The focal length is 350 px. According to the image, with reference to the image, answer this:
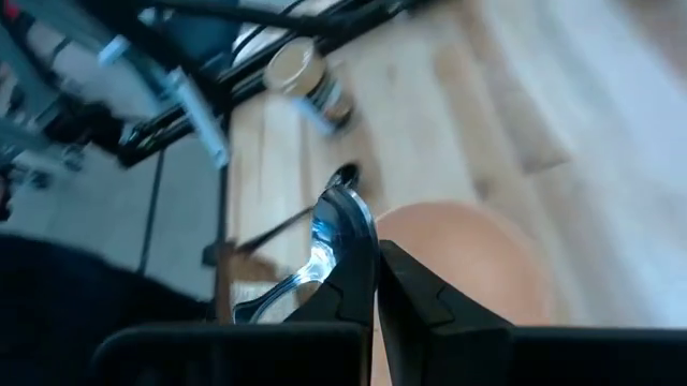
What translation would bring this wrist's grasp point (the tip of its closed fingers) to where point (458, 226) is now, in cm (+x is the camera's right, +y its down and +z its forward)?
(8.0, 0.7, 16.2)

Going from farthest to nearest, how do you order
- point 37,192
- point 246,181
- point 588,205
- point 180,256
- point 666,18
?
1. point 37,192
2. point 180,256
3. point 246,181
4. point 666,18
5. point 588,205

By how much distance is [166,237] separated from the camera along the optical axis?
1928 millimetres

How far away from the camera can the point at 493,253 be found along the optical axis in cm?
26.2

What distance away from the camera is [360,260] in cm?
8.6

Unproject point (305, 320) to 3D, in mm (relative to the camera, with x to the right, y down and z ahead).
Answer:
(-6, 21, 59)

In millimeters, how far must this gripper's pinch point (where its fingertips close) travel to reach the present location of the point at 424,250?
204

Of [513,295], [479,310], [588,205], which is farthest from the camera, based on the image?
[588,205]

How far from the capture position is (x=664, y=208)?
0.833 feet

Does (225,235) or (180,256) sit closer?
(225,235)

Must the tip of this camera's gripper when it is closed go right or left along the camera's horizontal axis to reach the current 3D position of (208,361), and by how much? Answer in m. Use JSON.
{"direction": "left", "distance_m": 0.024}

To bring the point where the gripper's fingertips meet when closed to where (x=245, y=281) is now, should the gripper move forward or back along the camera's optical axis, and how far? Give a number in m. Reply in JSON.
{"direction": "forward", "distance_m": 0.194}

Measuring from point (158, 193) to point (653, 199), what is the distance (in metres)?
2.34

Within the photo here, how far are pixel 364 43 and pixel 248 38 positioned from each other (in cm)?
26.2

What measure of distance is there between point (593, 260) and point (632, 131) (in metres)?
0.11

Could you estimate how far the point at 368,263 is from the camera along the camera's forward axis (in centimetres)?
8.4

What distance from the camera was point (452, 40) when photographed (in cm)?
41.1

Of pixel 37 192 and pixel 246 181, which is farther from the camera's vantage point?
pixel 37 192

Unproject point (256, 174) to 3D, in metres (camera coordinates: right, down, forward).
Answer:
(-0.124, -0.028, 0.495)

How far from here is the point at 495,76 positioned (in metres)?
0.36

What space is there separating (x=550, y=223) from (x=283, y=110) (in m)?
0.38

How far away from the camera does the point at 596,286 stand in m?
0.26

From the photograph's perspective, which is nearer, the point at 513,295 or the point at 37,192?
the point at 513,295

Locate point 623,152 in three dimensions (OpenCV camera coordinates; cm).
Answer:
(22.7, -3.4, 28.0)

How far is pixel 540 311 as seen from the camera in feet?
0.70

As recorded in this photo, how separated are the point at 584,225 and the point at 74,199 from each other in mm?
3342

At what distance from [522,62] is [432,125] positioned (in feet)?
0.36
